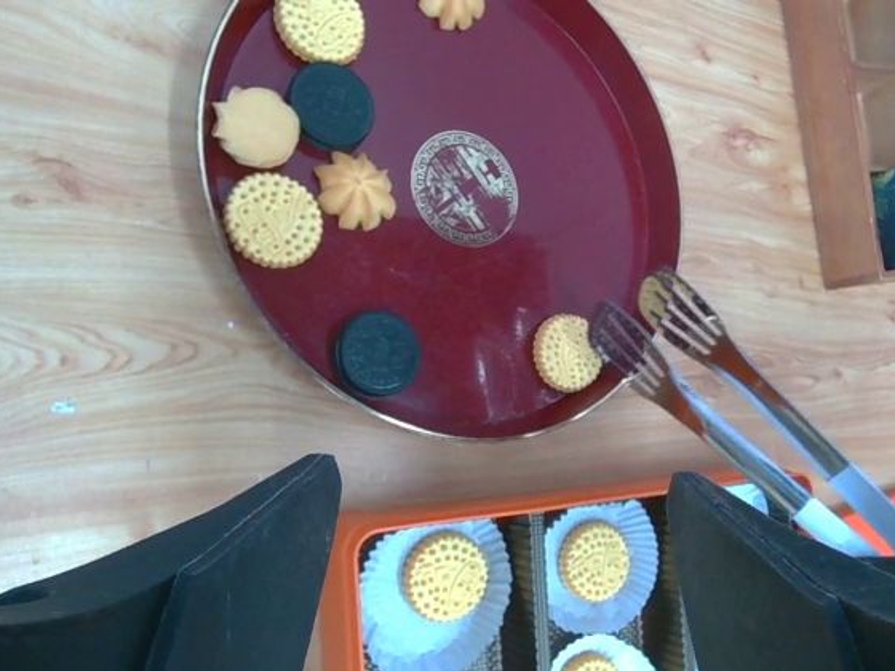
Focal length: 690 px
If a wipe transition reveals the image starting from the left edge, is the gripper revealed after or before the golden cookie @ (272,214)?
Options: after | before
after
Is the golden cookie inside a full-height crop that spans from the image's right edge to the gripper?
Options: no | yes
no
